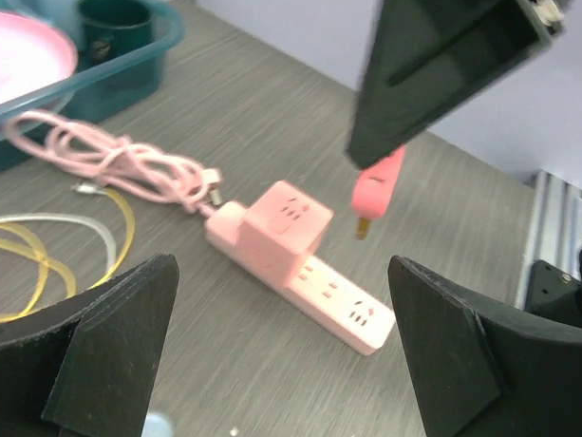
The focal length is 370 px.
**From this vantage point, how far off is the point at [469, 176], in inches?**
21.7 in, roughly.

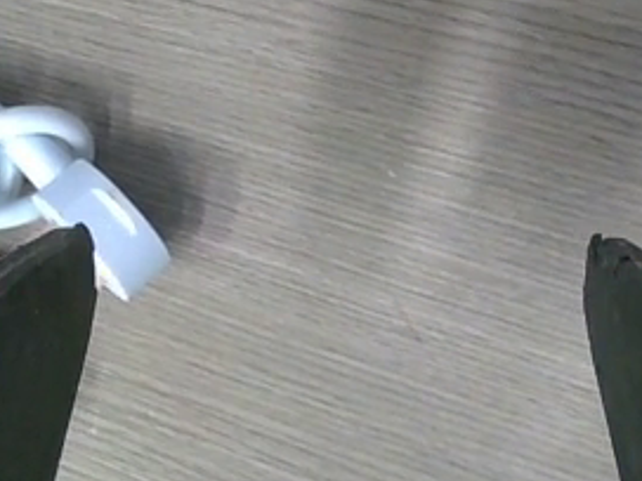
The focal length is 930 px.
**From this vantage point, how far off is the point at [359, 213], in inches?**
9.4 in, roughly.

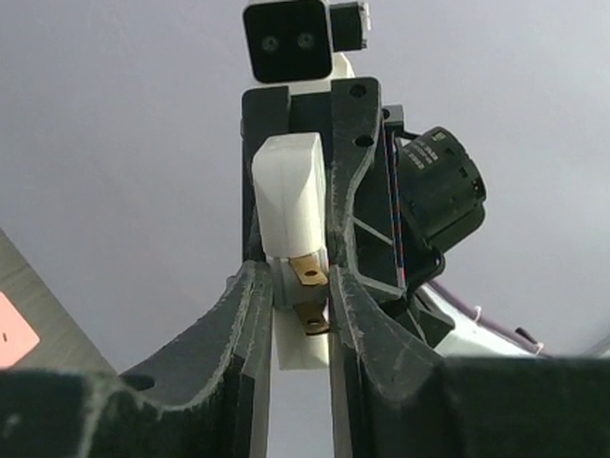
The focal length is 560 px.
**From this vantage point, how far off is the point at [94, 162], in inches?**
29.3 in, roughly.

